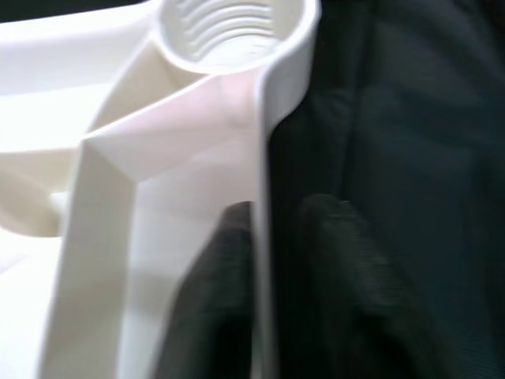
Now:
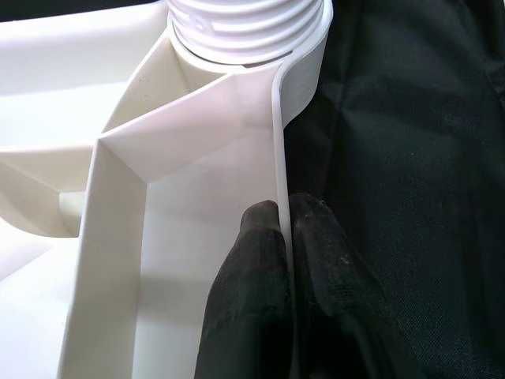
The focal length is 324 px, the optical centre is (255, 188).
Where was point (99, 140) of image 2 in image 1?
[83, 140]
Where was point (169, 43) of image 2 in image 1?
[155, 44]
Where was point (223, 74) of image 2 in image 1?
[207, 75]
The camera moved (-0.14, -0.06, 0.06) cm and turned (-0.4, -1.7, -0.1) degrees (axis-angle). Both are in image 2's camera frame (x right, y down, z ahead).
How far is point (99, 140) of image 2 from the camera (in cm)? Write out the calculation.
Match in image 1: (83, 140)
Lens distortion: small
Without the rotation = (83, 140) rotated by (0.4, 1.7, 0.1) degrees = (95, 138)
Shift in x = 95 - 99 = -4 px, too small to triangulate
Depth ≈ 12.7 cm
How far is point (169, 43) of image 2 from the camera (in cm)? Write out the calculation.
Match in image 1: (155, 44)
Lens distortion: small
Without the rotation = (155, 44) rotated by (0.4, 1.7, 0.1) degrees = (165, 42)
Shift in x = 165 - 169 = -4 px, too small to triangulate
Depth ≈ 14.1 cm
